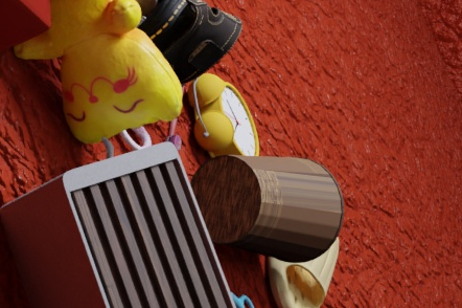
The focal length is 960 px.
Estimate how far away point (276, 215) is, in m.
1.07
